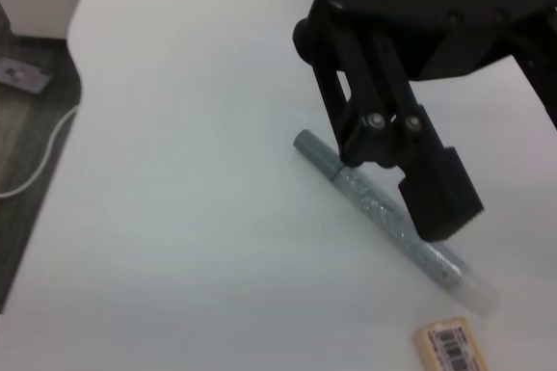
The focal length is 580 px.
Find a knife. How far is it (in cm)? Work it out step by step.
Location: (384, 212)
Edges: (295, 138), (492, 309)
Apparent span = sqrt((492 - 295)**2 + (309 - 138)**2) = 261 px
Real span ~ 13.1 cm
Depth = focal length * real span / apparent span = 580 * 13.1 / 261 = 29.1 cm
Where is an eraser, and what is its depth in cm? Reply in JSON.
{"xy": [452, 358], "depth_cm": 25.6}
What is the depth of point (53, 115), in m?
1.313
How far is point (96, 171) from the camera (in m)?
0.323
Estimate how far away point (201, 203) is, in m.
0.311
